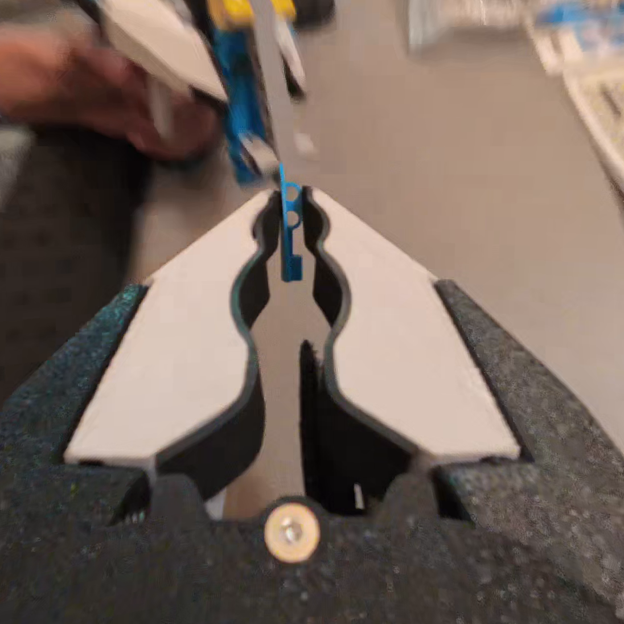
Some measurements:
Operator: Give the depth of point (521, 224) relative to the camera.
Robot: 255 millimetres, roughly.
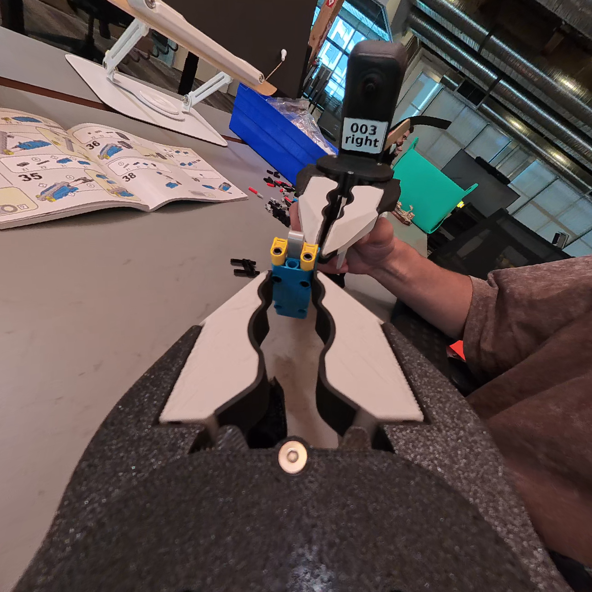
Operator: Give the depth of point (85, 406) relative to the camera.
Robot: 129 millimetres, roughly.
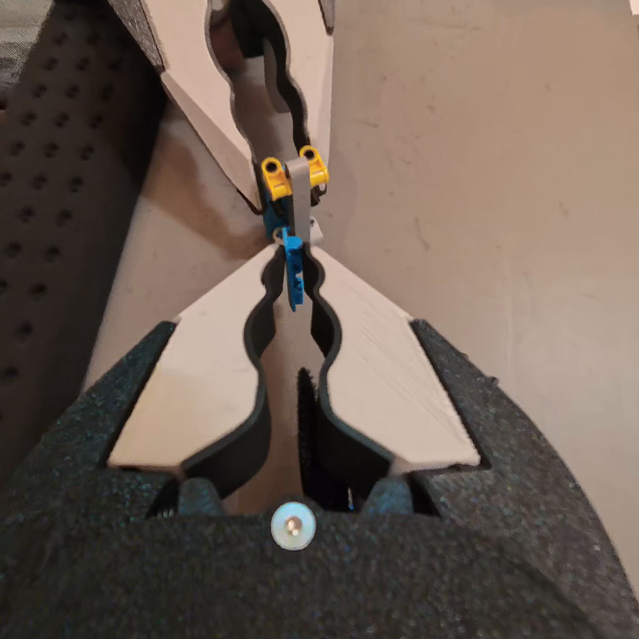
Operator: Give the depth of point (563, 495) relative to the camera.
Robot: 64 millimetres, roughly.
